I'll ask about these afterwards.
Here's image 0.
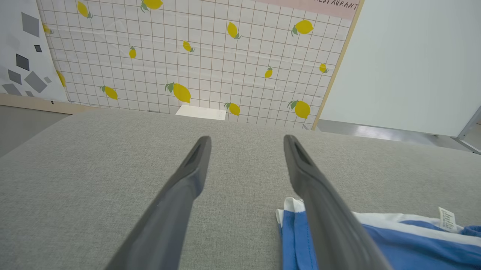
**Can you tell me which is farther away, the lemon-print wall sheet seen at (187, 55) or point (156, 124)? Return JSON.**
{"result": "lemon-print wall sheet seen at (187, 55)"}

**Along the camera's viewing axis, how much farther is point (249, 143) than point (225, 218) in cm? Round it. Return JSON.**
{"result_cm": 13}

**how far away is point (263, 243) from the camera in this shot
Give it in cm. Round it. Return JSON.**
{"result_cm": 17}

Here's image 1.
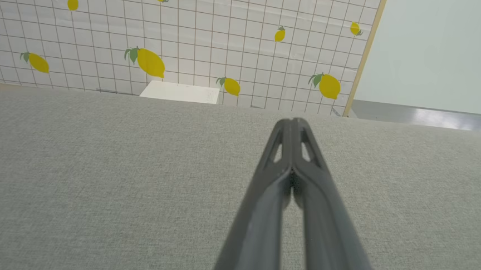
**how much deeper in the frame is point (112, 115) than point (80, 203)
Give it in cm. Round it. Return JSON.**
{"result_cm": 12}

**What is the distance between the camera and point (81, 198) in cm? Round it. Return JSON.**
{"result_cm": 25}

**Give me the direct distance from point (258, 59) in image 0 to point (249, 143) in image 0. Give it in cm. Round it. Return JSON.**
{"result_cm": 55}

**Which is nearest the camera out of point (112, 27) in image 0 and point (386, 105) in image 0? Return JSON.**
{"result": "point (112, 27) in image 0"}

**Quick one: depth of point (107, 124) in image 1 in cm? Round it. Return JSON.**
{"result_cm": 34}

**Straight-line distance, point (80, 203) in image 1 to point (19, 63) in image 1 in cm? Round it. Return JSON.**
{"result_cm": 88}

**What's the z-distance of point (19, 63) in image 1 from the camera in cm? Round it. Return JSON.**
{"result_cm": 88}

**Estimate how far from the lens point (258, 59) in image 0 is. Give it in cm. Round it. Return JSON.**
{"result_cm": 77}

